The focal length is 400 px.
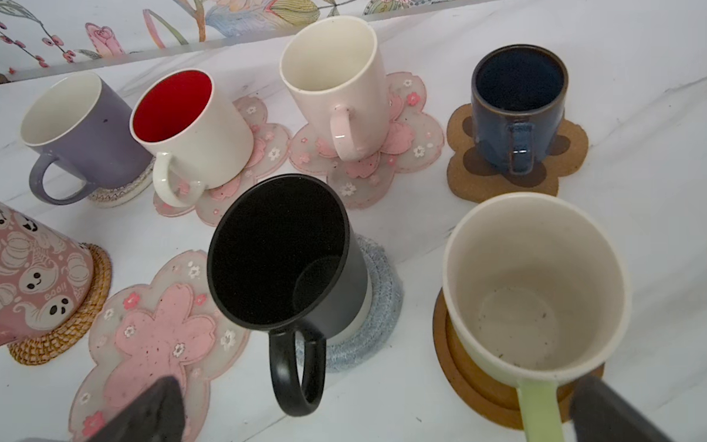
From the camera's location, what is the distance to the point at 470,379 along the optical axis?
27.0cm

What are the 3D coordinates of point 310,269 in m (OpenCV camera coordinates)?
(-0.034, 0.035, 0.328)

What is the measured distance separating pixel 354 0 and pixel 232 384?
0.431 metres

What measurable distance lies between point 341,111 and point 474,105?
0.097 metres

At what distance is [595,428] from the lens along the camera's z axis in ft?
0.291

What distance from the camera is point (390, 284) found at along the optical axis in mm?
314

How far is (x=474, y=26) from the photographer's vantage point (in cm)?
41.1

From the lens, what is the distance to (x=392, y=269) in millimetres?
322

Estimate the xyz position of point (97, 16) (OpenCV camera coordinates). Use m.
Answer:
(-0.370, -0.277, 0.560)

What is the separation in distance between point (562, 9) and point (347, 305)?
36.9 cm

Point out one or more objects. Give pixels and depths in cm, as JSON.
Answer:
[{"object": "light green mug", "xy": [533, 291], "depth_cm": 26.9}]

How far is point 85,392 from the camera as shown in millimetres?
354

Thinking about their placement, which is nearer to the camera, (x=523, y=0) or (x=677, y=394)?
(x=677, y=394)

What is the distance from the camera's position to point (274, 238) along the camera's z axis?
0.290 metres

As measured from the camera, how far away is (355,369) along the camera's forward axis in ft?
0.988

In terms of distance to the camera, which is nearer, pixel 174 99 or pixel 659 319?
pixel 659 319

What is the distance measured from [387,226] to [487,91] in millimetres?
132

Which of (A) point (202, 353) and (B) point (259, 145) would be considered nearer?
(A) point (202, 353)
